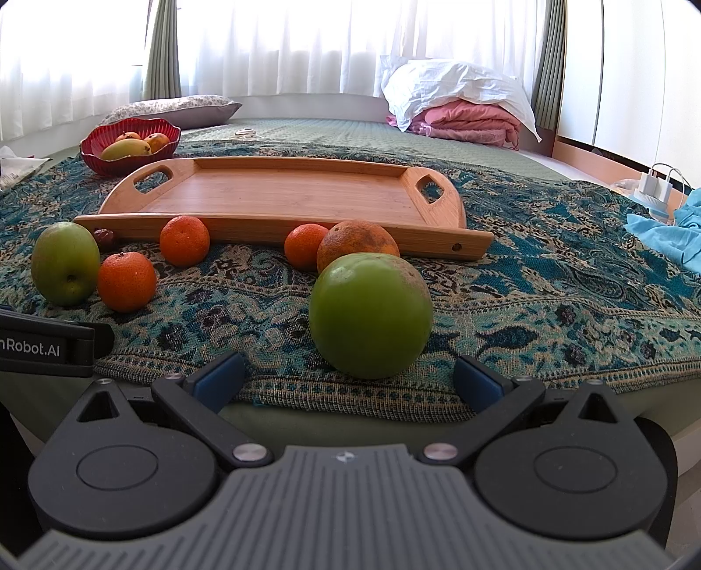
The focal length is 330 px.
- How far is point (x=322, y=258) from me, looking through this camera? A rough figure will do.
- Approximately 190 mm
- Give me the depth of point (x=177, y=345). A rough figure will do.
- Approximately 151 mm
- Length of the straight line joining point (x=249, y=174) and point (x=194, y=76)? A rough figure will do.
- Approximately 1681 mm
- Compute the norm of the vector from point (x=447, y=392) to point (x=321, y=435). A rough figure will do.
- Approximately 60 mm
